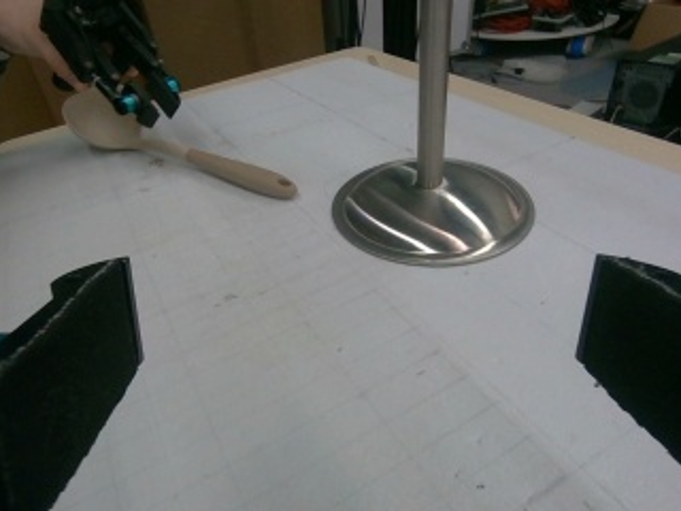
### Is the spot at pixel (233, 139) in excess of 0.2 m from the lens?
Yes.

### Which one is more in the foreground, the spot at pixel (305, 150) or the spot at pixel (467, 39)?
spot at pixel (305, 150)

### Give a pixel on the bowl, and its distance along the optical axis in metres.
Not found.

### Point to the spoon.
(220, 167)

